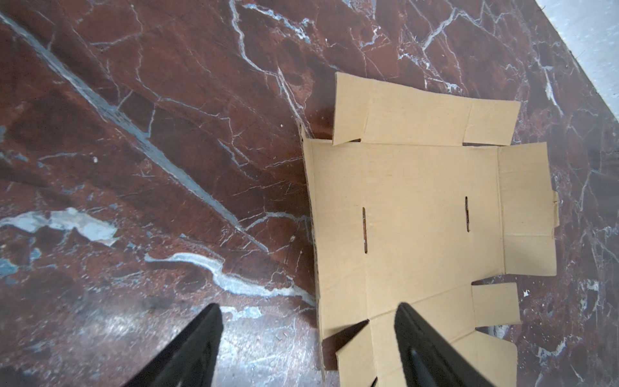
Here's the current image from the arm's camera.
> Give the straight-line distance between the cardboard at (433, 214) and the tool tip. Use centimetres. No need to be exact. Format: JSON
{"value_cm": 20}
